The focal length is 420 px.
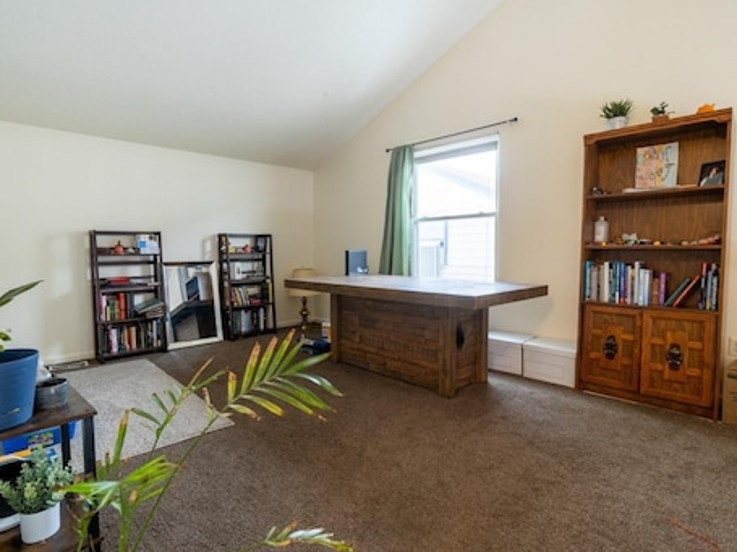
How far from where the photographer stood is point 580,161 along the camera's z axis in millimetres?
3256

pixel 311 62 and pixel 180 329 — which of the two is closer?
pixel 311 62

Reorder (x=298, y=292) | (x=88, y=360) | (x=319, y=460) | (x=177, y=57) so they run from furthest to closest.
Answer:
(x=298, y=292), (x=88, y=360), (x=177, y=57), (x=319, y=460)

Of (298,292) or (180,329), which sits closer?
(180,329)

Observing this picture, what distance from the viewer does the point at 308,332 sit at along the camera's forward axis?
510cm

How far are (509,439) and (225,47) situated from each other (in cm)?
333

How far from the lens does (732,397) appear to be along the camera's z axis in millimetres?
2448

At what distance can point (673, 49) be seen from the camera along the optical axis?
2805 millimetres

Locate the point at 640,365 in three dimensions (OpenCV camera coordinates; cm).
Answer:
(175, 57, 277)

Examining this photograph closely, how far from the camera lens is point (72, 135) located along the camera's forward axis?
3772mm

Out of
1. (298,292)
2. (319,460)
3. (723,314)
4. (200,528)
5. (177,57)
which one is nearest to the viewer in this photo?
(200,528)

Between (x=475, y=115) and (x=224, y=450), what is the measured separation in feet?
11.0

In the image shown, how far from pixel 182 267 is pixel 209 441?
2.69 metres

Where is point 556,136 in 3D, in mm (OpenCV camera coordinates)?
(1491, -1113, 3365)

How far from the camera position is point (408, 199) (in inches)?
172

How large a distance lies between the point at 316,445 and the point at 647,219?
2659 mm

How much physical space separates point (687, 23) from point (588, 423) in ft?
8.61

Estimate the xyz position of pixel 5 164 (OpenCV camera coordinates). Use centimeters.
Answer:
(-309, -95, 345)

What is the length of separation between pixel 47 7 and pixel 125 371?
105 inches

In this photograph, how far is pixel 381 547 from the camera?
1.48 metres

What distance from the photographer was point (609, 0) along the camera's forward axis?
305cm

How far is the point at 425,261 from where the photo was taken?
4.48 meters

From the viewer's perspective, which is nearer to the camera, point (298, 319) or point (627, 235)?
point (627, 235)
